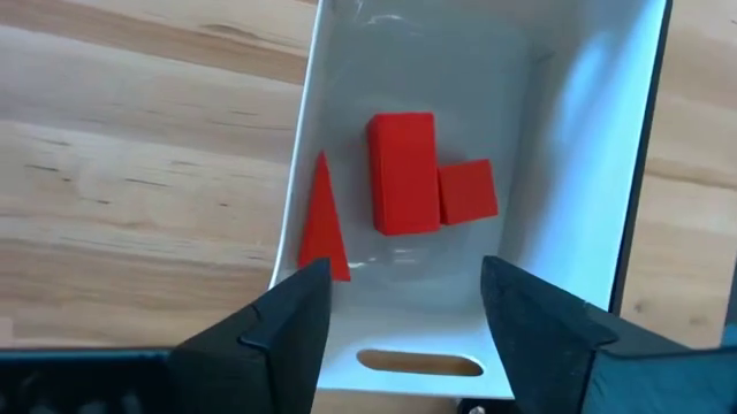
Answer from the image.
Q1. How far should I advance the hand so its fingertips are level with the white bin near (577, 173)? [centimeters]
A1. 9 cm.

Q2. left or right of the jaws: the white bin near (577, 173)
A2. Right.

